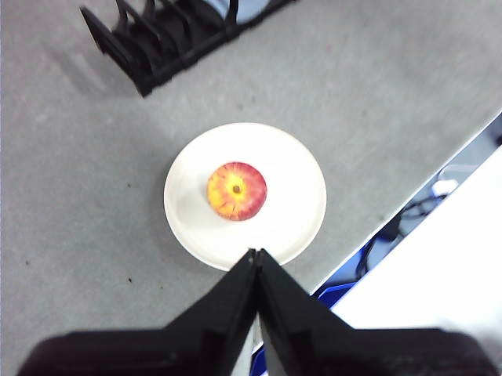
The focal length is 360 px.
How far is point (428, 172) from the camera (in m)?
0.49
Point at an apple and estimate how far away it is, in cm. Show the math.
Position in the image: (236, 186)
Opposite edges: (215, 170), (258, 212)
Apparent size = √((258 - 215)² + (212 - 170)²) = 60 px
Real size ≈ 6.8 cm
Distance = focal length × real size / apparent size = 360 × 6.8 / 60 = 40.8 cm
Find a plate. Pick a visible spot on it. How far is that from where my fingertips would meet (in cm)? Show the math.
Where the fingertips would meet: at (259, 274), depth ≈ 12.3 cm
Plate: at (288, 222), depth ≈ 44.5 cm
Ahead = object depth - fingertip depth = 44.5 - 12.3 = 32.2 cm
Right of the fingertips ≈ 3.8 cm
Down from the fingertips ≈ 1.3 cm
Straight-line distance = √(ahead² + right² + down²) = √(32.2² + 3.8² + 1.3²) = 32.4 cm
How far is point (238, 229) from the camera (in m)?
0.44
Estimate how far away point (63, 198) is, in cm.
45.1
